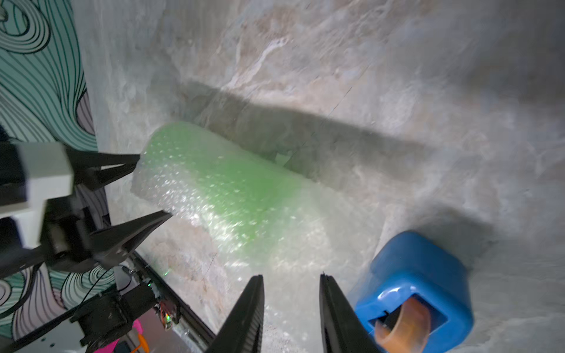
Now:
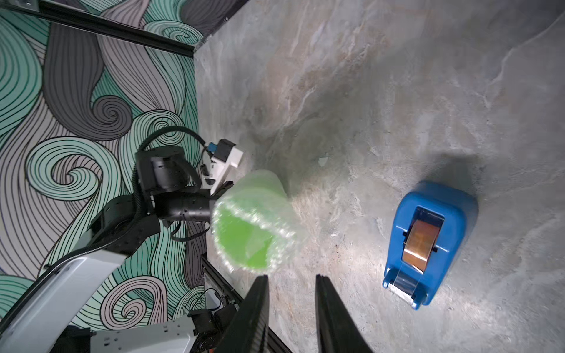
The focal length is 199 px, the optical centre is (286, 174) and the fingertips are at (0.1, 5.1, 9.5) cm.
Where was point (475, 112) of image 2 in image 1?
[517, 173]
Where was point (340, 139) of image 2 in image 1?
[312, 139]
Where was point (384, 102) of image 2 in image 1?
[393, 108]
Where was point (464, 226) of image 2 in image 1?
[467, 332]
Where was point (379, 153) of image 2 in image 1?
[364, 178]
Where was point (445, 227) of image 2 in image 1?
[445, 329]
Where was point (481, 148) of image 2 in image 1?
[503, 220]
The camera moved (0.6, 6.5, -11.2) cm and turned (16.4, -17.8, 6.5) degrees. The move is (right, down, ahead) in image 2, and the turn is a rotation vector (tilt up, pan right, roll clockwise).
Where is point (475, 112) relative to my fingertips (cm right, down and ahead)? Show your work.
In image 1: (517, 173)
Lens distortion: small
With the camera's turn undone = (517, 173) rotated by (-16.4, 17.8, -6.5) degrees = (769, 200)
Parallax in x = 769 − 475 = 294 px
Pixels from centre = 769 − 286 = 483 px
Depth = (focal length × move right − pixels from centre × move ahead) ÷ parallax = (199 × 0.6 − 483 × (-11.2)) ÷ 294 = (119.4 − (-5409.6)) ÷ 294 = 5529 ÷ 294 = 18.8 cm
Right of the camera ≈ 18.0 cm
Down from the camera ≈ -5.5 cm
From the fingertips = (right, down, depth) − fingertips = (18.0, -5.5, 18.8) − (0.1, 5.1, 9.5) = (17.9, -10.6, 9.3) cm
If I closed now, would that point be between the fingertips? no
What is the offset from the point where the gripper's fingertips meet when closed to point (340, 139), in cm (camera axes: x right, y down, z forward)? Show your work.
In image 1: (312, 139)
Lens distortion: small
With the camera's turn undone = (312, 139) rotated by (-16.4, 17.8, -6.5) degrees = (378, 189)
Parallax in y = 189 − 139 = 50 px
Pixels from centre = 189 − 174 = 15 px
Depth = (focal length × move down − pixels from centre × move ahead) ÷ parallax = (199 × 6.5 − 15 × (-11.2)) ÷ 50 = (1293.5 − (-168)) ÷ 50 = 1461.5 ÷ 50 = 29.2 cm
Right of the camera ≈ 7.8 cm
Down from the camera ≈ -4.8 cm
From the fingertips = (right, down, depth) − fingertips = (7.8, -4.8, 29.2) − (0.1, 5.1, 9.5) = (7.7, -9.9, 19.7) cm
If I closed now, would that point be between the fingertips? no
